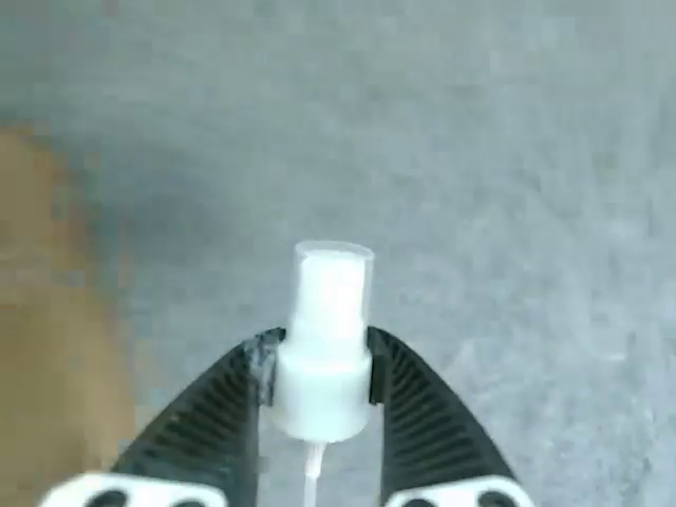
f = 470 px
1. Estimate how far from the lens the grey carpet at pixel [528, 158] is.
8.9 inches
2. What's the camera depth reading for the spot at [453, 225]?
8.9 inches
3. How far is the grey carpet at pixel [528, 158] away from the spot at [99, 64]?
8.1 inches
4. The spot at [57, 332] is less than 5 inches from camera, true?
no
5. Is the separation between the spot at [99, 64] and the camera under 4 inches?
no
